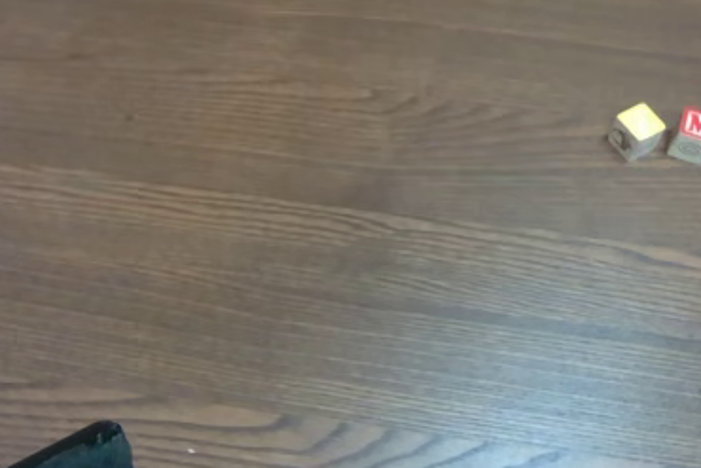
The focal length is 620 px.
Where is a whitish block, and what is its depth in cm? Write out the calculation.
Location: (637, 131)
Opposite edges: (618, 150), (654, 114)
Span in the image = sqrt((654 - 618)^2 + (150 - 114)^2) = 51 px
True span ≈ 4.0 cm
Depth = focal length * true span / span in the image = 620 * 4.0 / 51 = 48.6 cm
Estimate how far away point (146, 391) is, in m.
0.405
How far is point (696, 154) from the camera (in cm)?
50.7
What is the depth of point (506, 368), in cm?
42.6
